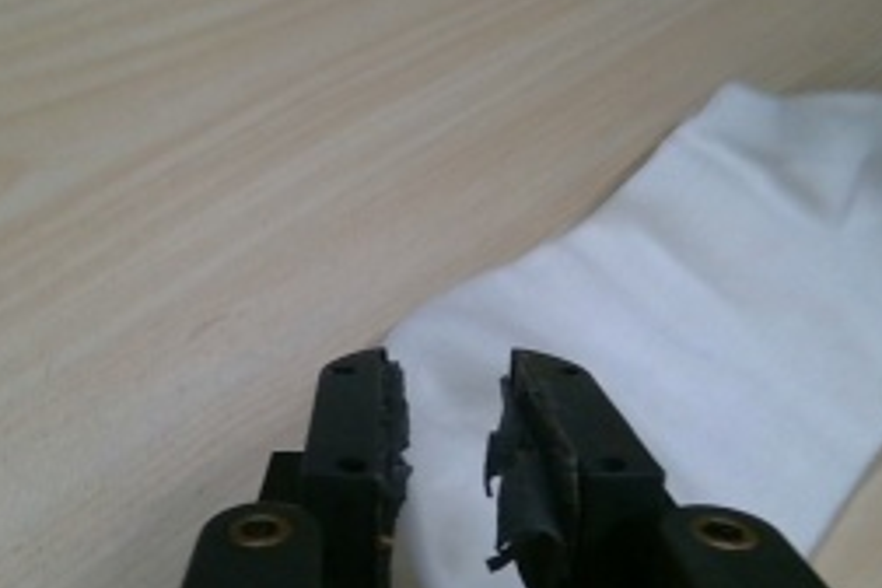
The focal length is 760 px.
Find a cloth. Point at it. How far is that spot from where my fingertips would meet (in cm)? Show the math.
Where the fingertips would meet: at (450, 428), depth ~ 11.4 cm
Cloth: at (768, 295), depth ~ 18.7 cm
Ahead = object depth - fingertip depth = 18.7 - 11.4 = 7.3 cm
Right of the fingertips ~ 8.5 cm
Down from the fingertips ~ -2.8 cm
Total distance = sqrt(ahead**2 + right**2 + down**2) = sqrt(7.3**2 + 8.5**2 + (-2.8)**2) = 11.5 cm
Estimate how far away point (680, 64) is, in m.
0.231
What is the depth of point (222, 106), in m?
0.188
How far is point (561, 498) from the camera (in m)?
0.082
